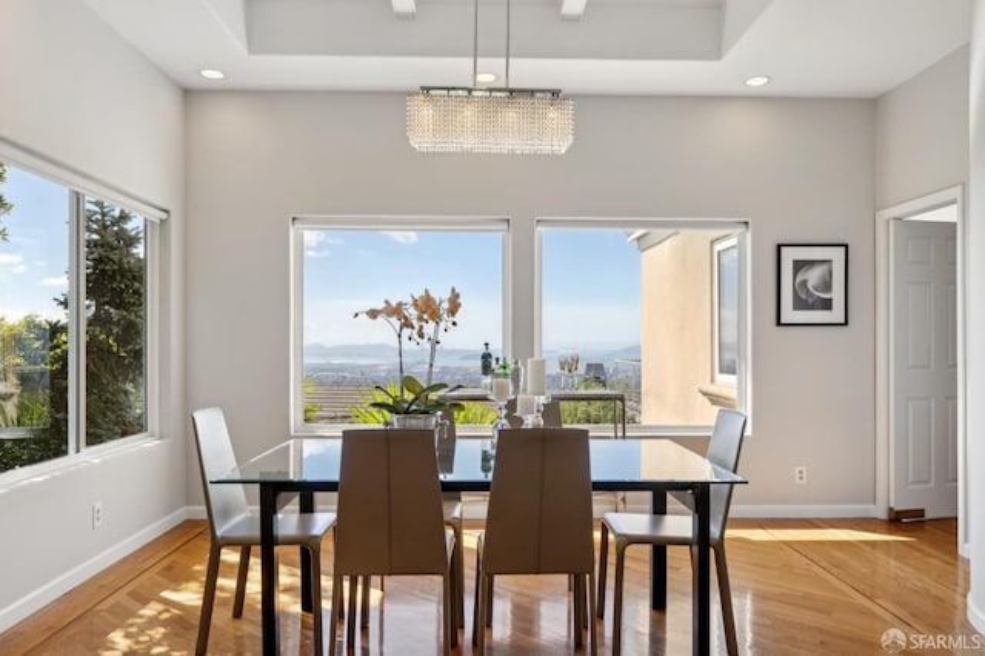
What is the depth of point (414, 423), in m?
2.990
